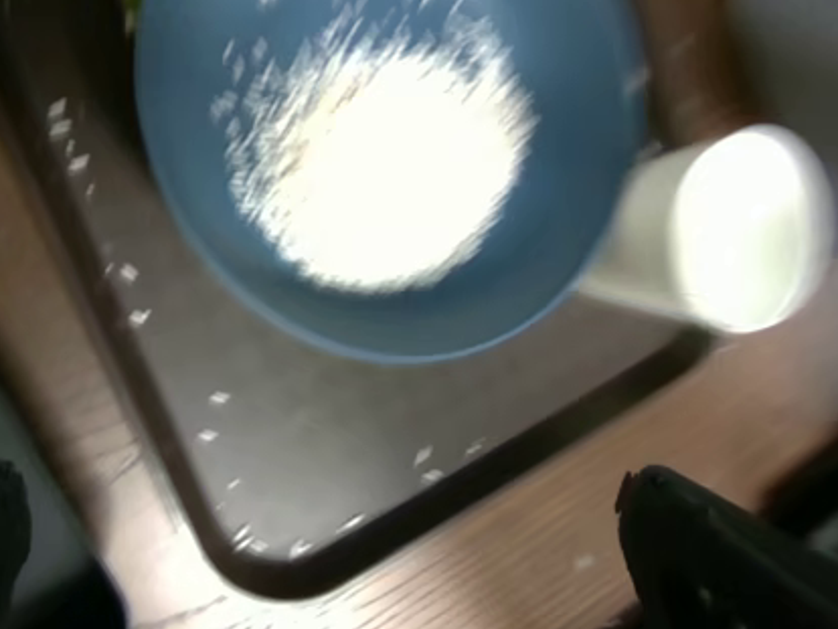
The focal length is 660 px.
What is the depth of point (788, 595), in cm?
6.3
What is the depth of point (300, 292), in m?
0.27
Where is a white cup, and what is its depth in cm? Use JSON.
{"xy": [717, 247], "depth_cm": 25.9}
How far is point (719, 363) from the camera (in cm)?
36.1
